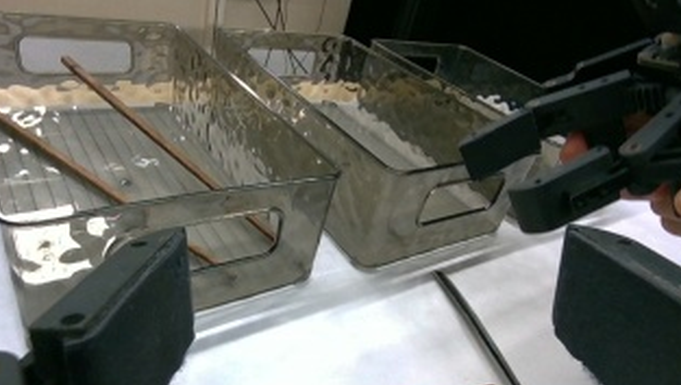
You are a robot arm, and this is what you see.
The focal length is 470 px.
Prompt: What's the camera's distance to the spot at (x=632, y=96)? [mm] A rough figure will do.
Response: 228

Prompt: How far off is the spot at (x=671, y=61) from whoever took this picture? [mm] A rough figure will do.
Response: 214

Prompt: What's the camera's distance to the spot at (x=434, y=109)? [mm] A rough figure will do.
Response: 447

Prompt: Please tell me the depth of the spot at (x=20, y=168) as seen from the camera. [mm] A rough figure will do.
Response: 316

